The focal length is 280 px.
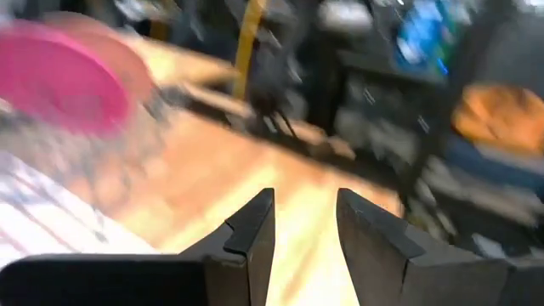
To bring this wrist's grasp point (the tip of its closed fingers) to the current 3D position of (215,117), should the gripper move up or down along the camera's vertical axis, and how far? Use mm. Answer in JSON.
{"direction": "up", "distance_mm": 130}

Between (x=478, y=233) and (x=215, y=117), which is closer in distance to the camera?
(x=478, y=233)

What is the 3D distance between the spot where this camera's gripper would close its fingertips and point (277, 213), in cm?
37.7

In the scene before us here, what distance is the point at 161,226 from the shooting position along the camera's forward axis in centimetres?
40.1

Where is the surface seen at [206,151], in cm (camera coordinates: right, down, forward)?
(-15.4, -0.9, 61.9)

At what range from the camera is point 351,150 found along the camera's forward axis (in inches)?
27.37

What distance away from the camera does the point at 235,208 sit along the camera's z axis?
1.535ft

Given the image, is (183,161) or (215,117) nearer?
(183,161)

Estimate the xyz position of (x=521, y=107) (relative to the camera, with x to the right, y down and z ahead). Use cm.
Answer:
(117.2, -22.9, 129.1)

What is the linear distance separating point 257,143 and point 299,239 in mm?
330

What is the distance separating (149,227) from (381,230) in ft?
1.296

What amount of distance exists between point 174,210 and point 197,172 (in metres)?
0.119

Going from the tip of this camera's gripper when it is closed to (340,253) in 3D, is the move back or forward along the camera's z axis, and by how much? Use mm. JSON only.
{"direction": "forward", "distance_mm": 314}

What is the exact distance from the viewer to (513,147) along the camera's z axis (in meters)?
1.324

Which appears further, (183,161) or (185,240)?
(183,161)

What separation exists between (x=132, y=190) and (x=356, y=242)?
45.7cm

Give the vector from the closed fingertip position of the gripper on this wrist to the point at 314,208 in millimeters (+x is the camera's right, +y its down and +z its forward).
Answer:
(63, 79, 403)

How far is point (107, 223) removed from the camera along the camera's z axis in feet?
1.257

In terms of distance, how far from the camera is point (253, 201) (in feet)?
0.309

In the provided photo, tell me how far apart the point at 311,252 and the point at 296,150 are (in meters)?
0.331

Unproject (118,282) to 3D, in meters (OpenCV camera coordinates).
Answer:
(-0.020, 0.016, 0.035)

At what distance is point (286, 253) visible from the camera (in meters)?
0.401

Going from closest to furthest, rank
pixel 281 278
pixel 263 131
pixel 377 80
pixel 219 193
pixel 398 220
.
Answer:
pixel 398 220 < pixel 281 278 < pixel 219 193 < pixel 263 131 < pixel 377 80

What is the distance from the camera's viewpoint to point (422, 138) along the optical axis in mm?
510

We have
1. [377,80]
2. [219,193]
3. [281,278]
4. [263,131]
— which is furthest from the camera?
[377,80]

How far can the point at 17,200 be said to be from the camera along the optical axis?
385 millimetres

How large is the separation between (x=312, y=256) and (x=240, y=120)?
1.665 ft
